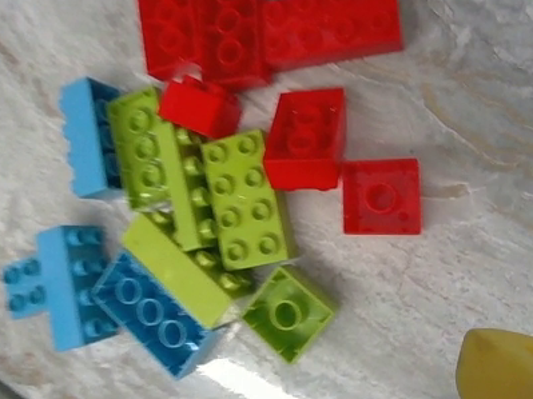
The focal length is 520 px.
Prompt: If a curtain were drawn across the photo starting from the right edge, would the blue brick located at (83, 100) be hidden before the centre is?
Response: no

Prompt: Gripper's leading side when heading for the blue brick located at (83, 100), camera view: left or right?
Response: left

Prompt: Printing this photo line by line beginning at the top, would the lime green brick located at (194, 278) start printing earlier than the blue brick located at (83, 100)?
Response: no

